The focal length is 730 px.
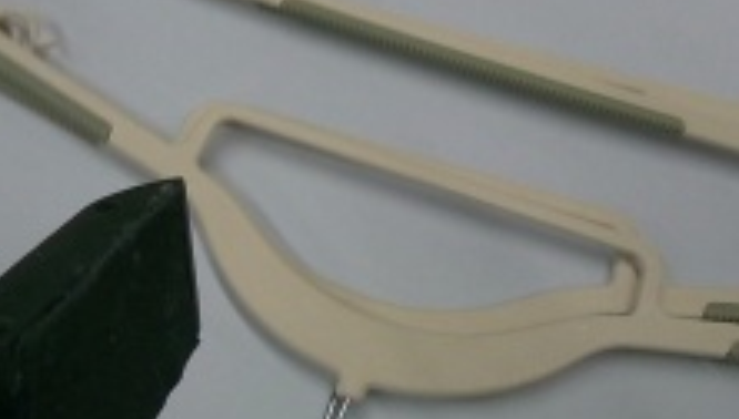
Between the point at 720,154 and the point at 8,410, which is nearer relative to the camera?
the point at 8,410

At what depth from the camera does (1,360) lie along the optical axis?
0.06 metres

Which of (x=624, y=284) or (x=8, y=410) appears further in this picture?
(x=624, y=284)

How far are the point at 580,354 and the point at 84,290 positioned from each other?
0.17 metres

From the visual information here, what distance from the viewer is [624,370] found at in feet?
0.69

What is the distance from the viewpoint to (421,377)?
0.679 feet

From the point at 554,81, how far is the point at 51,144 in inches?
6.76

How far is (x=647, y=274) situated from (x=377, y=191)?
0.09 metres

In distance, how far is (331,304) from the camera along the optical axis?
21.7 cm

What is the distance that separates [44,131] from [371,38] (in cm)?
11.4

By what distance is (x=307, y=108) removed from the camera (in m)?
0.25

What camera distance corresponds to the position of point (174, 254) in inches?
3.60

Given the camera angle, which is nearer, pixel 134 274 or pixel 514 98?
pixel 134 274

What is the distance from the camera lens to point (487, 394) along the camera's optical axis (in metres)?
0.21

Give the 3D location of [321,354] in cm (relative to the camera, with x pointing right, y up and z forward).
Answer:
(-1.3, -4.1, 21.1)

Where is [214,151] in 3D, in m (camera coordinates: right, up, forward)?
(-0.050, 0.019, 0.243)

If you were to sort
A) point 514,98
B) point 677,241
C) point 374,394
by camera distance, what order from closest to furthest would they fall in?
point 374,394 < point 677,241 < point 514,98

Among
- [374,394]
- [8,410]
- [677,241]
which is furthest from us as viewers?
[677,241]

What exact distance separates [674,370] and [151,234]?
175 millimetres

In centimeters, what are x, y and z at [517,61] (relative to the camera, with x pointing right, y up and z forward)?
(5.5, 5.4, 25.9)

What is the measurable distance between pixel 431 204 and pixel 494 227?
2.2 centimetres

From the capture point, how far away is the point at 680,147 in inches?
9.65

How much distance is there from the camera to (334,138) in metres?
0.24
